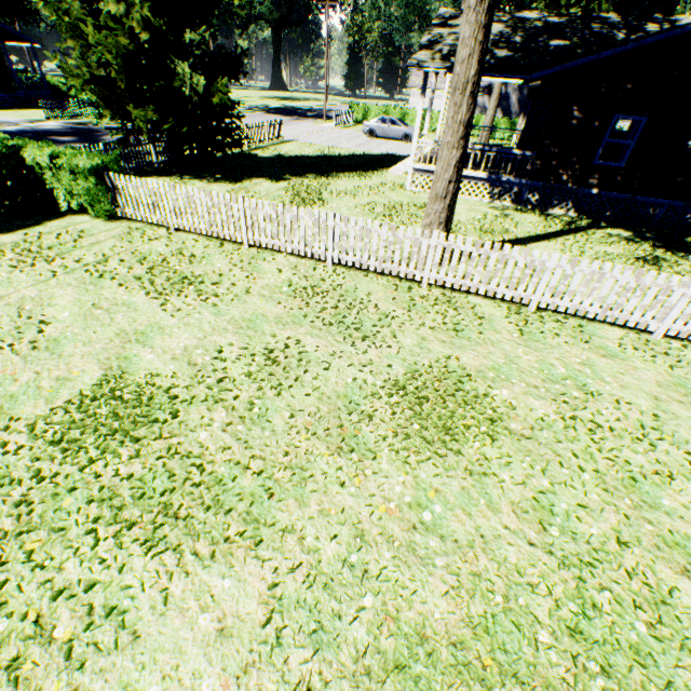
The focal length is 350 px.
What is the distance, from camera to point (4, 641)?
294cm

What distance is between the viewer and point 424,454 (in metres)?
4.70

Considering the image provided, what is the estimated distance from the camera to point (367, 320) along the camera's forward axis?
723 centimetres

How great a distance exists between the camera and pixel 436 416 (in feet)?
17.1

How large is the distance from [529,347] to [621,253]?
24.7 feet

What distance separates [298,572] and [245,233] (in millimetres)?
8302

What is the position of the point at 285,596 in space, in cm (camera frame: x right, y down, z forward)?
(-58, 242, 332)

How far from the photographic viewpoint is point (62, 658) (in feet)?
9.46

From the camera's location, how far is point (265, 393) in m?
5.36

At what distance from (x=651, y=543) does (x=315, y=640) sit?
3.88 metres

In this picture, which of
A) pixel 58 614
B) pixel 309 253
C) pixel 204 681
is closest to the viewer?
pixel 204 681

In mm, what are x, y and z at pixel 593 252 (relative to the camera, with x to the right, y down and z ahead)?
(8074, -3043, 11258)

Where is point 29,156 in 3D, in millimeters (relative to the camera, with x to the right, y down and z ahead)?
(-9126, -5476, 9984)

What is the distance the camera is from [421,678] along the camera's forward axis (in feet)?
9.45

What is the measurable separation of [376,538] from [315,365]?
2.95 metres

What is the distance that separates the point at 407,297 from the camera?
809cm

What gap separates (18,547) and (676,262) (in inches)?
642

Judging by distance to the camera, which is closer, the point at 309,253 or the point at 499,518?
the point at 499,518

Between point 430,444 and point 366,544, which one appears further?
point 430,444

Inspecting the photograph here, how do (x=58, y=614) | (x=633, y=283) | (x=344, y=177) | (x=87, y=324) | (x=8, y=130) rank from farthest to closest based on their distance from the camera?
(x=8, y=130) > (x=344, y=177) > (x=633, y=283) > (x=87, y=324) > (x=58, y=614)

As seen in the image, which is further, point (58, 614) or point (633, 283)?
point (633, 283)

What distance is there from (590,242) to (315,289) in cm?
1005

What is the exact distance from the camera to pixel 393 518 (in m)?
3.98
